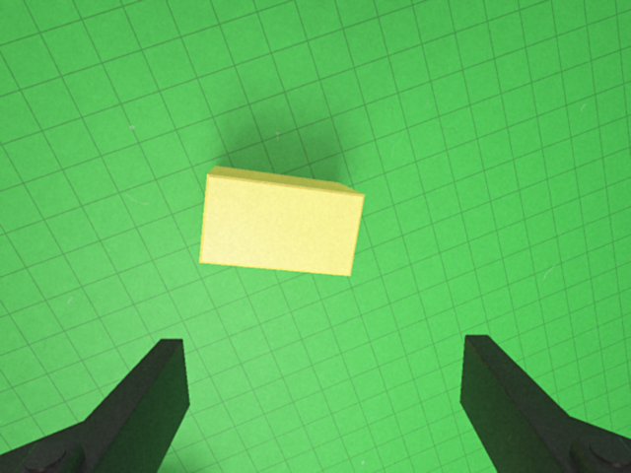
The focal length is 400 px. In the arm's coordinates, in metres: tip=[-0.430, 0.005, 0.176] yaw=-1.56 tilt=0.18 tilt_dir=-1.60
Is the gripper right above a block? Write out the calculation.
Block: pixel (279, 222)
Spot straight below the gripper: (280, 244)
Error right in the image ≈ 0.000 m
Error up in the image ≈ 0.012 m
Image right, in the arm's axes = (cos(yaw), sin(yaw)) = (cos(-1.56), sin(-1.56)) = (0.011, -1.000)
Image up, in the arm's axes = (-sin(yaw), cos(yaw)) = (1.000, 0.011)
Move = error right × image right + error up × image up = 0.000 × (0.011, -1.000) + 0.012 × (1.000, 0.011) = (0.012, 0.000) m
Goal = tip + move = (-0.430, 0.005) + (0.012, 0.000) = (-0.418, 0.005) m
Distance to move = √(0.012² + 0.000²) = 0.012 m
Lined up (within 0.02 m)? 0.012 < 0.02, so yes
